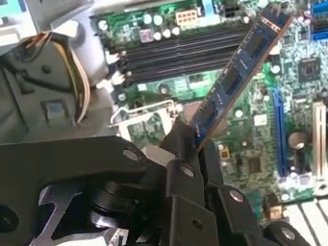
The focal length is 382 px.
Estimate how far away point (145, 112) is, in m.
0.389
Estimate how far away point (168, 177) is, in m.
0.111
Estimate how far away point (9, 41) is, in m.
0.219
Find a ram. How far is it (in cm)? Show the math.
Position in the image: (240, 72)
Edges: (194, 130), (278, 12)
Size in pixels = sqrt((278 - 194)^2 + (130 - 12)^2) = 145 px
Real size: about 5.3 cm
Distance = focal length * real size / size in pixels = 382 * 5.3 / 145 = 14.0 cm
